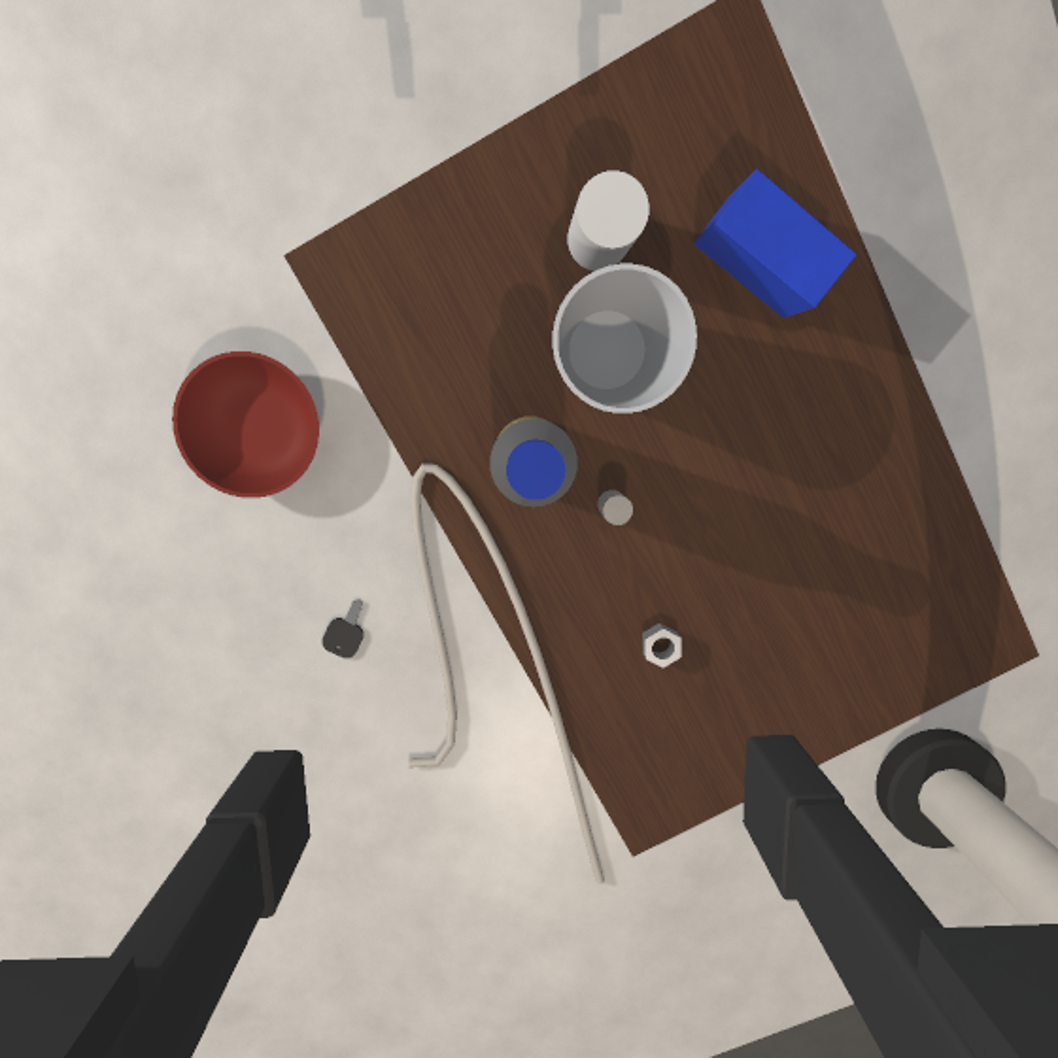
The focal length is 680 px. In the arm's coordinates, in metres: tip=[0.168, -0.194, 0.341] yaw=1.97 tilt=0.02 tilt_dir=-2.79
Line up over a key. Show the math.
Key: at (344, 633)
Going straight down, the gripper lands at: (518, 510)
Error right in the picture ≈ -0.130 m
Error up in the picture ≈ -0.086 m
Picture right, in the arm's axes = (cos(yaw), sin(yaw)) = (cos(1.97), sin(1.97)) = (-0.389, 0.921)
Picture up, in the arm's axes = (-sin(yaw), cos(yaw)) = (-0.921, -0.389)
Move = error right × picture right + error up × picture up = -0.130 × (-0.389, 0.921) + (-0.086) × (-0.921, -0.389) = (0.130, -0.086) m
New position = tip + move = (0.168, -0.194) + (0.130, -0.086) = (0.298, -0.280) m
Length of the move = √(0.130² + (-0.086)²) = 0.156 m
Lined up already (within 0.02 m)? 0.156 ≥ 0.02, so no
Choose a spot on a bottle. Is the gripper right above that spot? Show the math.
Bottle: at (533, 461)
Going straight down, the gripper lands at: (518, 510)
Error right in the picture ≈ 0.008 m
Error up in the picture ≈ 0.047 m
Picture right, in the arm's axes = (cos(yaw), sin(yaw)) = (cos(1.97), sin(1.97)) = (-0.389, 0.921)
Picture up, in the arm's axes = (-sin(yaw), cos(yaw)) = (-0.921, -0.389)
Move = error right × picture right + error up × picture up = 0.008 × (-0.389, 0.921) + 0.047 × (-0.921, -0.389) = (-0.046, -0.011) m
New position = tip + move = (0.168, -0.194) + (-0.046, -0.011) = (0.122, -0.205) m
Length of the move = √((-0.046)² + (-0.011)²) = 0.047 m
Lined up (within 0.02 m)? 0.047 ≥ 0.02, so no
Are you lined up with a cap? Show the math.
Cap: at (614, 507)
Going straight down, the gripper lands at: (518, 510)
Error right in the picture ≈ 0.064 m
Error up in the picture ≈ 0.005 m
Picture right, in the arm's axes = (cos(yaw), sin(yaw)) = (cos(1.97), sin(1.97)) = (-0.389, 0.921)
Picture up, in the arm's axes = (-sin(yaw), cos(yaw)) = (-0.921, -0.389)
Move = error right × picture right + error up × picture up = 0.064 × (-0.389, 0.921) + 0.005 × (-0.921, -0.389) = (-0.030, 0.057) m
New position = tip + move = (0.168, -0.194) + (-0.030, 0.057) = (0.138, -0.137) m
Length of the move = √((-0.030)² + 0.057²) = 0.064 m
Lined up (within 0.02 m)? 0.064 ≥ 0.02, so no
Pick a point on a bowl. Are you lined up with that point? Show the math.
Bowl: at (246, 424)
Going straight down, the gripper lands at: (518, 510)
Error right in the picture ≈ -0.185 m
Error up in the picture ≈ 0.066 m
Picture right, in the arm's axes = (cos(yaw), sin(yaw)) = (cos(1.97), sin(1.97)) = (-0.389, 0.921)
Picture up, in the arm's axes = (-sin(yaw), cos(yaw)) = (-0.921, -0.389)
Move = error right × picture right + error up × picture up = -0.185 × (-0.389, 0.921) + 0.066 × (-0.921, -0.389) = (0.011, -0.196) m
New position = tip + move = (0.168, -0.194) + (0.011, -0.196) = (0.179, -0.390) m
Length of the move = √(0.011² + (-0.196)²) = 0.196 m
Lined up (within 0.02 m)? 0.196 ≥ 0.02, so no
